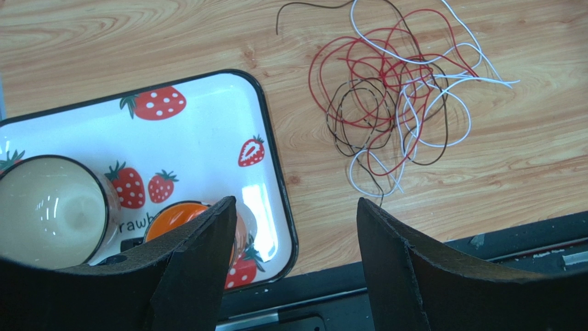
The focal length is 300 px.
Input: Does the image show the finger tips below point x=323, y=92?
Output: Yes.
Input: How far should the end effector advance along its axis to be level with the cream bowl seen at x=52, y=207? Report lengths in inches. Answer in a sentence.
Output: In the gripper's forward direction, the gap from the tips to the cream bowl seen at x=52, y=207 measures 4.0 inches.
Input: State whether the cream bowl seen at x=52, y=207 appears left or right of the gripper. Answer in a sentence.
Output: In the photo, the cream bowl seen at x=52, y=207 is found to the left of the gripper.
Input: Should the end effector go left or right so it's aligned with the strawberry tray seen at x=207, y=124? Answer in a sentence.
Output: The strawberry tray seen at x=207, y=124 lies to the gripper's left.
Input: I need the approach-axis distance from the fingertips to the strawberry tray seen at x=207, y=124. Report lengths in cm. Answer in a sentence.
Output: Projected onto the approach axis, the distance from the fingertips to the strawberry tray seen at x=207, y=124 comes to 20.2 centimeters.
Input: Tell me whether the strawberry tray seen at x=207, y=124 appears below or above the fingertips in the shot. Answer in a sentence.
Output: The strawberry tray seen at x=207, y=124 appears above the fingertips in the shot.
